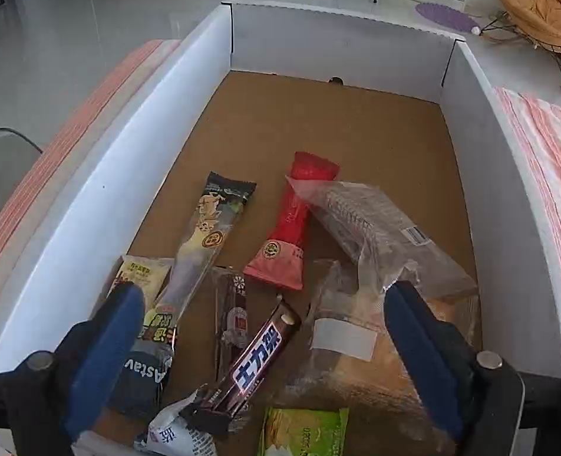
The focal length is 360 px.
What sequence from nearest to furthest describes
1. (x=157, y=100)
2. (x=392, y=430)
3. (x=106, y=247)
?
(x=392, y=430) → (x=106, y=247) → (x=157, y=100)

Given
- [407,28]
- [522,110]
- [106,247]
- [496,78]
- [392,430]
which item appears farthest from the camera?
[496,78]

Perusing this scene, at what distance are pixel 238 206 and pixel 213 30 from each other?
0.628 feet

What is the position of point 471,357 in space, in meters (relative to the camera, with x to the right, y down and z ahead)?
(0.045, 0.031, 0.073)

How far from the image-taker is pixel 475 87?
0.303 m

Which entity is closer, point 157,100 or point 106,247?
point 106,247

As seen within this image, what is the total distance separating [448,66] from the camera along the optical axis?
0.368 metres

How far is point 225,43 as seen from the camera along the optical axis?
36.5 centimetres

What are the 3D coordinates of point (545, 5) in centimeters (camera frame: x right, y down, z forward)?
(165.8, -127.9, 143.5)

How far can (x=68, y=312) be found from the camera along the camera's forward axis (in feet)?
0.586

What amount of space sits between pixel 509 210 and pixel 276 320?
0.186 m

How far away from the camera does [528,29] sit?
53.74 inches

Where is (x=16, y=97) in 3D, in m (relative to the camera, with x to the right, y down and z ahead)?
(-1.311, -0.613, 1.357)

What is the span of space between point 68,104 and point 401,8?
207.6 cm

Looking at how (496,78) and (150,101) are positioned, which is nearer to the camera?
(150,101)

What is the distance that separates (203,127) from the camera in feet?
1.071

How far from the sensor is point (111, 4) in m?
1.977

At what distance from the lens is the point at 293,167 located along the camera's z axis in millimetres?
295

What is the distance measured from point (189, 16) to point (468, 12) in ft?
6.621

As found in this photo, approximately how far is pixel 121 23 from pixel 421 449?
2.350 m

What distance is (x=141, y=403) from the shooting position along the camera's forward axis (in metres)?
0.177

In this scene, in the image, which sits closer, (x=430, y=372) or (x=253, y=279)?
(x=430, y=372)

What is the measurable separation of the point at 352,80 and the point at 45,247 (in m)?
0.373
